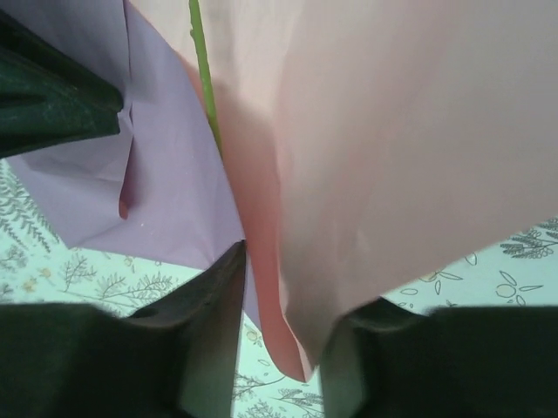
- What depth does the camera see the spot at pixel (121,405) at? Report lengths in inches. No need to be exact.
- approximately 2 in
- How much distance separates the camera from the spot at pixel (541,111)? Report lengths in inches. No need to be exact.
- approximately 5 in
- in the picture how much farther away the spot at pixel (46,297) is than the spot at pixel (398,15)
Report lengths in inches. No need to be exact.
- approximately 7 in
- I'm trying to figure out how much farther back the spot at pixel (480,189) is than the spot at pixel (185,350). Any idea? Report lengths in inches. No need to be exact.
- approximately 4 in
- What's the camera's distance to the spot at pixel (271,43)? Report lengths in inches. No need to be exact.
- approximately 6 in
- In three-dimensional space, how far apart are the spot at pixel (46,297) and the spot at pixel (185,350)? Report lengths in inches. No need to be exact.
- approximately 13 in
